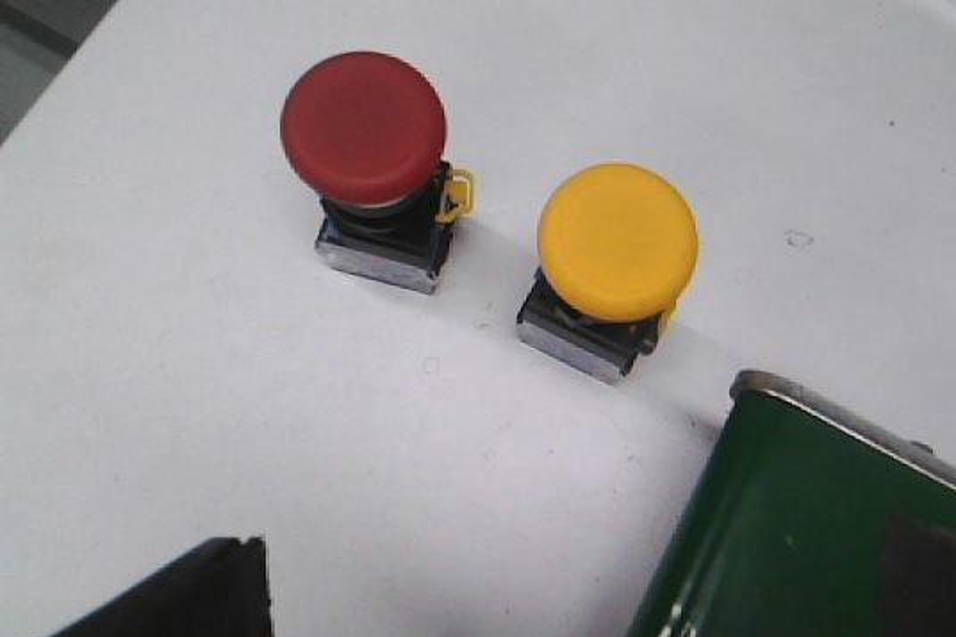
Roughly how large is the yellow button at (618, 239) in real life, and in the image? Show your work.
Actual size ≈ 3.8 cm
Edge pixels: (618, 163), (618, 320)
Size in the image = 320 - 163 = 157 px
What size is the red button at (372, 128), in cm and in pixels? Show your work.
Actual size ≈ 3.7 cm
Edge pixels: (280, 128), (445, 128)
Size in the image = 445 - 280 = 165 px
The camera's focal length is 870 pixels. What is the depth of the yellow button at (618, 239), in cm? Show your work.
Distance = focal length · actual size / size in the image = 870 · 3.8 / 157 = 21.1 cm
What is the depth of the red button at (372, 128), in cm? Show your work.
Distance = focal length · actual size / size in the image = 870 · 3.7 / 165 = 19.5 cm
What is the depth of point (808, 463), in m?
0.202
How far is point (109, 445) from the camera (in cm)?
25.4
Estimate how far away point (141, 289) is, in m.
0.265
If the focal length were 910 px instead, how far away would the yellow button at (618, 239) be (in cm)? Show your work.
Distance = focal length · actual size / size in the image = 910 · 3.8 / 157 = 22.0 cm
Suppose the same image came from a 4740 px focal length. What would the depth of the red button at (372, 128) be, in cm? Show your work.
Distance = focal length · actual size / size in the image = 4740 · 3.7 / 165 = 106.3 cm
